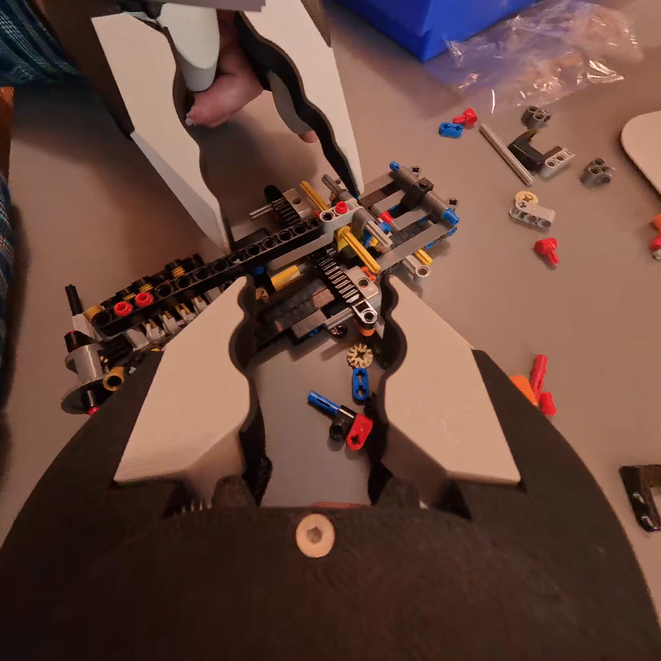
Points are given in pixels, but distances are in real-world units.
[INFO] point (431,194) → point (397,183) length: 2.1 cm
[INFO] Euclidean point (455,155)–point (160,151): 18.1 cm
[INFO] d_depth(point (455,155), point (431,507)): 14.3 cm
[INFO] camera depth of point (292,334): 16.2 cm
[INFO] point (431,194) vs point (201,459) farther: point (431,194)
